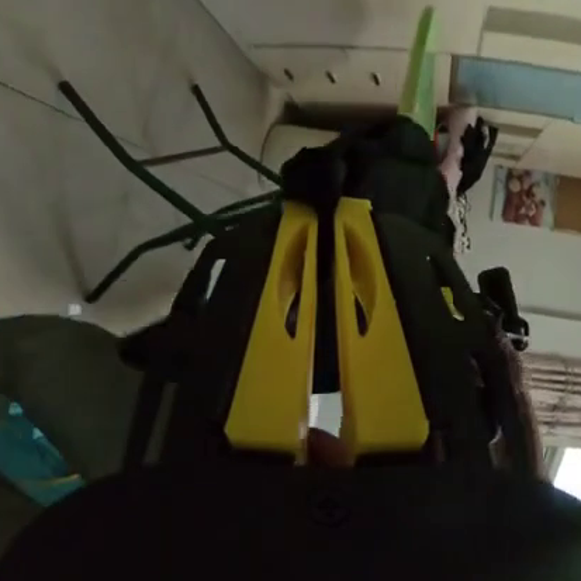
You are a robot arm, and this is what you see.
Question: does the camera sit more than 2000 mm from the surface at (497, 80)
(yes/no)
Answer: no

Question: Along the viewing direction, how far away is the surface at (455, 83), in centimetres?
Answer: Estimated at 146.3 cm.

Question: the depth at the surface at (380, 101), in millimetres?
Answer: That's 1858 mm.

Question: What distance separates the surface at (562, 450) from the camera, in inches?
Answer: Close to 109.0 in.

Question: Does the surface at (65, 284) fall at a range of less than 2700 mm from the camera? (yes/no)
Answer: yes

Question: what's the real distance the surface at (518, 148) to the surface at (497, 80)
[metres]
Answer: They're about 0.918 m apart.

